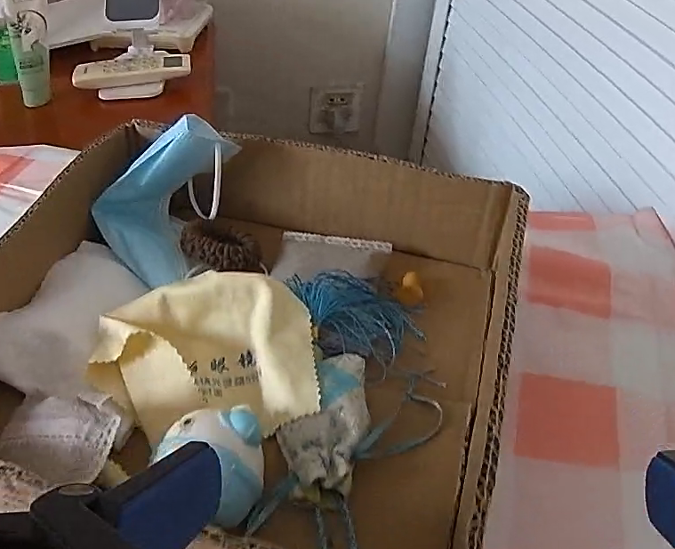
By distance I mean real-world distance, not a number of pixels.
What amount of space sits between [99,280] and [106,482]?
13.3cm

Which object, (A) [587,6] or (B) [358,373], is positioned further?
(A) [587,6]

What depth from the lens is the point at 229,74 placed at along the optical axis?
3.204ft

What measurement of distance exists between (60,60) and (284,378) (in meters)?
0.639

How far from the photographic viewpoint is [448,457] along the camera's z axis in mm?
283

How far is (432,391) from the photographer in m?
0.314

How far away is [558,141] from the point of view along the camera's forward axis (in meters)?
0.619

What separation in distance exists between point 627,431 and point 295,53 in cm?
80.6

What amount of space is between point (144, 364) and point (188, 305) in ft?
0.124

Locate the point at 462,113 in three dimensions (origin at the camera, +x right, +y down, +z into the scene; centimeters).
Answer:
(16.3, -21.7, 86.4)

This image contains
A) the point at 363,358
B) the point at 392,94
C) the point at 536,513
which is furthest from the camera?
the point at 392,94

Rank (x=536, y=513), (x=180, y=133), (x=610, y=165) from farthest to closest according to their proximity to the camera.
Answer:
(x=610, y=165) > (x=180, y=133) > (x=536, y=513)

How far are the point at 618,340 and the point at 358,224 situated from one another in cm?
16.9

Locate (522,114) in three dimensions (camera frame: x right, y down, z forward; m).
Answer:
(0.198, -0.177, 0.691)

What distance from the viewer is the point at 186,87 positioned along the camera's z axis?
2.297 feet

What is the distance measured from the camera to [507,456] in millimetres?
304

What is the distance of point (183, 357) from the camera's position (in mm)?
299

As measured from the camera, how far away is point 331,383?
11.24 inches

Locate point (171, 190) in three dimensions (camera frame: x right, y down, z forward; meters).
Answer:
(-0.102, -0.051, 0.394)

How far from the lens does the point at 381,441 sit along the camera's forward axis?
288mm

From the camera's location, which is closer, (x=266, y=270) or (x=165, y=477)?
(x=165, y=477)

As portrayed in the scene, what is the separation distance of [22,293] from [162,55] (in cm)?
50.0

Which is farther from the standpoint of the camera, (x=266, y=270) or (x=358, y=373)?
(x=266, y=270)
